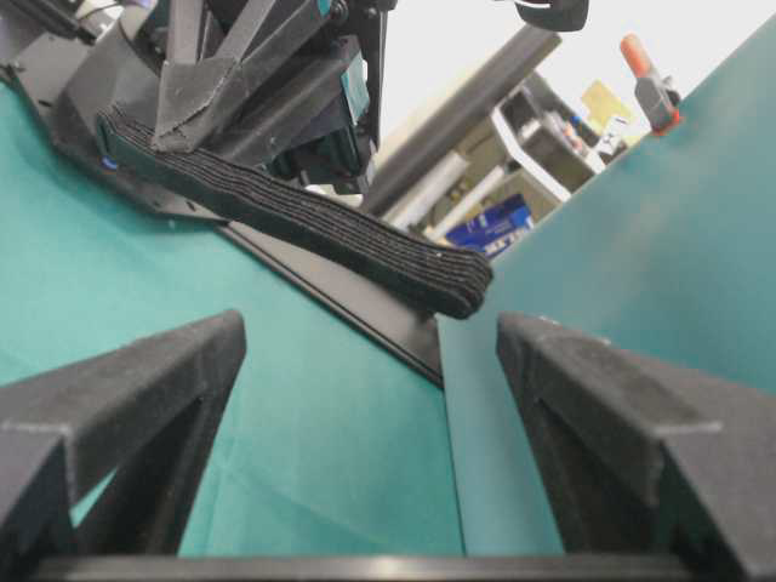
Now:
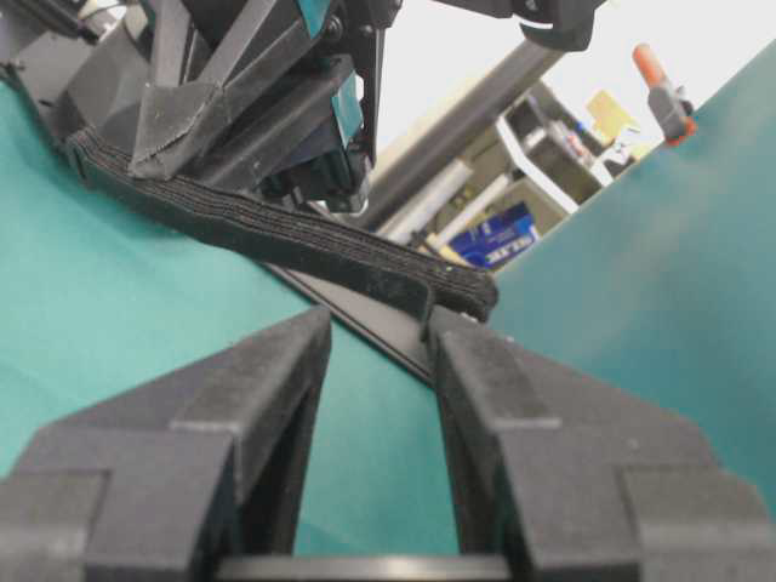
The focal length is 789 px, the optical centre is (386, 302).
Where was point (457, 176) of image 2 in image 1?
[454, 168]
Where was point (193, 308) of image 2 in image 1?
[191, 301]
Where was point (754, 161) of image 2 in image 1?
[738, 151]
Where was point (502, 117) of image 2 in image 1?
[497, 108]
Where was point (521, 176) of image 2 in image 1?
[517, 167]
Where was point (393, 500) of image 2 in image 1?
[389, 485]
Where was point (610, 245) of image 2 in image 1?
[599, 234]
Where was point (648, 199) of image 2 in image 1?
[636, 189]
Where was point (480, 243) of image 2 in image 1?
[477, 235]
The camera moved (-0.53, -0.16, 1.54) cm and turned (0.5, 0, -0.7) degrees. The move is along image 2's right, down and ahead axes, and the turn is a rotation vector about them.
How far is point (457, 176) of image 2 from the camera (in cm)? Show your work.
Match in image 1: (454, 168)
Lens distortion: small
With the camera's turn undone = (454, 168) rotated by (-0.5, 0, 0.7) degrees = (455, 176)
Shift in x = 455 - 457 = -2 px, too small to triangulate
Depth by eye: about 235.1 cm
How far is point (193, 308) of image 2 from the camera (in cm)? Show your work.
Match in image 1: (191, 301)
Lens distortion: small
With the camera's turn undone = (191, 301) rotated by (-0.5, 0, 0.7) degrees = (191, 306)
Shift in x = 191 - 193 = -2 px, too small to triangulate
Depth by eye: about 57.3 cm
